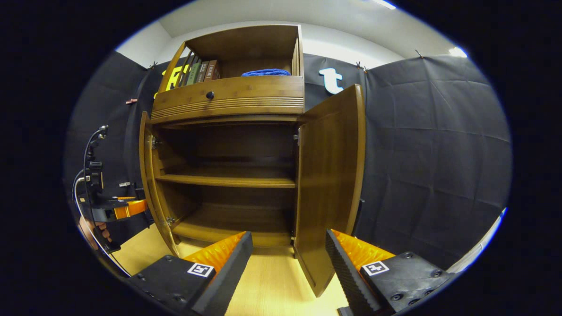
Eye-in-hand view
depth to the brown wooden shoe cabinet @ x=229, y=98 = 39.2 centimetres
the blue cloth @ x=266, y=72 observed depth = 47.8 centimetres
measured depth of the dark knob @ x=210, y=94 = 37.2 centimetres
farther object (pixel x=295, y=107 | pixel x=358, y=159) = Pixel x=295, y=107
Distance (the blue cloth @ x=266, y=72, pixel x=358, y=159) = 50.6 centimetres
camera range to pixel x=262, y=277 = 37.8 centimetres
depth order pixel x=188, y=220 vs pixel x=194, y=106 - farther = Pixel x=188, y=220
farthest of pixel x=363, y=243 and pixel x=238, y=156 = Pixel x=238, y=156
